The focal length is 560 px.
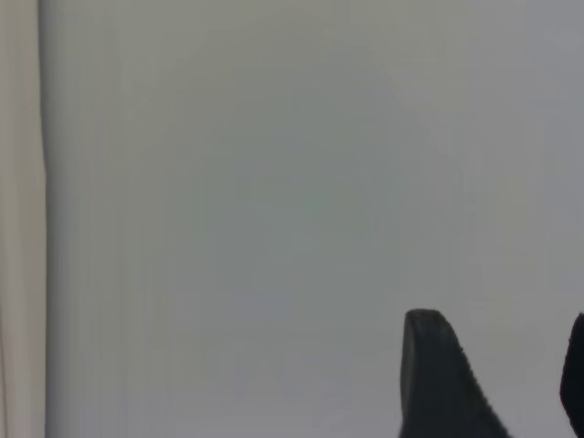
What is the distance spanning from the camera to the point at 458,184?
471mm

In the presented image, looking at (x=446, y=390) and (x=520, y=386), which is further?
(x=520, y=386)

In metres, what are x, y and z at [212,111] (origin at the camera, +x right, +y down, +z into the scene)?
(-0.072, -0.096, 0.471)

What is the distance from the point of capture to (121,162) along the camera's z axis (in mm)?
486

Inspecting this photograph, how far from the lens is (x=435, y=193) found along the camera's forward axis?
18.60 inches

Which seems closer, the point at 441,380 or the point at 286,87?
the point at 441,380

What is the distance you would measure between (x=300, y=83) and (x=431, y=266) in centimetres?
19.1

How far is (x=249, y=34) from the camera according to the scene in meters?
0.459

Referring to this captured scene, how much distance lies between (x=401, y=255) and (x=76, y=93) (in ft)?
1.019

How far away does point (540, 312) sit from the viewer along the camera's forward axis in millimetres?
487

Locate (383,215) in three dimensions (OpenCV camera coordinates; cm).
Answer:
(7.3, -0.8, 47.7)

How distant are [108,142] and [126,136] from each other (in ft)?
0.057

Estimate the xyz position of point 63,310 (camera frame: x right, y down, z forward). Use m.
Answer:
(-0.214, 0.078, 0.515)

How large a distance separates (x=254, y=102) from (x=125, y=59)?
0.371 feet

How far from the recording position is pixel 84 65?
475 mm

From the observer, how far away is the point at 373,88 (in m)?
0.461

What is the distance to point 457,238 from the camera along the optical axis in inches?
18.82

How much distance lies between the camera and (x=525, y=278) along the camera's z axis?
0.482 m

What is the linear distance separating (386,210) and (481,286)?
0.106 m

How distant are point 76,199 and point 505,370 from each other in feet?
1.336

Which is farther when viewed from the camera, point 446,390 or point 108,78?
point 108,78
